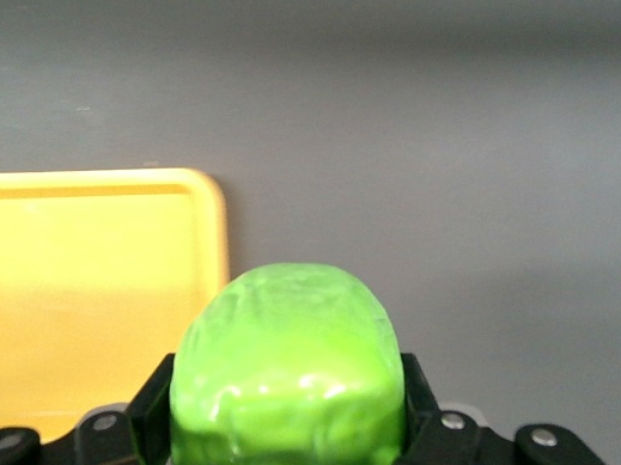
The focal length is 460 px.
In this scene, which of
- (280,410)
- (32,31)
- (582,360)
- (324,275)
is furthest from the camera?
(582,360)

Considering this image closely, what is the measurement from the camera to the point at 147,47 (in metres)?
0.431

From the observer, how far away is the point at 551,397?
0.480 metres

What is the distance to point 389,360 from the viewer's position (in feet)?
0.434

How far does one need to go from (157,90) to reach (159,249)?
152mm

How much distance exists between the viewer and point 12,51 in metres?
0.428

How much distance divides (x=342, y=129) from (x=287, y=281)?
31.3 centimetres

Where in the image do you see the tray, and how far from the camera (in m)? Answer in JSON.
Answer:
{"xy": [69, 285], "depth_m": 0.450}

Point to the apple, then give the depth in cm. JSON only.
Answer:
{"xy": [284, 381], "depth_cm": 12.3}

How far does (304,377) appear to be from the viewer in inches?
4.85

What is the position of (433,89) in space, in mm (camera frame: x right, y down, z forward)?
(120, -140, 444)

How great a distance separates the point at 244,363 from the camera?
12.6 centimetres

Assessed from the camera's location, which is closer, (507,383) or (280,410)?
(280,410)

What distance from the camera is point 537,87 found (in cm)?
44.7

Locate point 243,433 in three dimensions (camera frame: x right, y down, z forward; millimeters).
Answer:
(-17, 52, 121)

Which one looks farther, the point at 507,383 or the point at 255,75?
the point at 507,383

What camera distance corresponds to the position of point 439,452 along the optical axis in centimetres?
10.0

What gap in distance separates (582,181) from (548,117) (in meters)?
0.072

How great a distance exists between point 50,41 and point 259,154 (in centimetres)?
22.3
